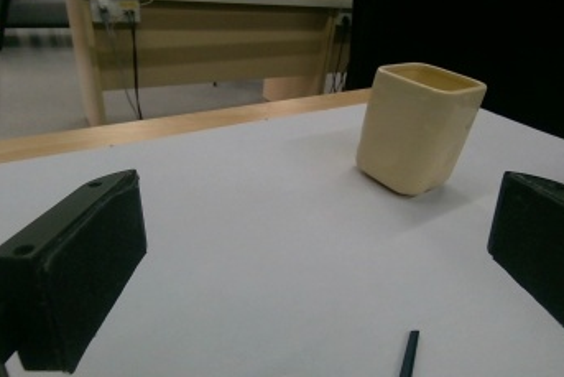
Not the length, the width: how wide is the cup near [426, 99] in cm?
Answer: Around 9.9 cm.
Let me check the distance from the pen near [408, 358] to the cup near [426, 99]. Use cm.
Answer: Around 20.6 cm.
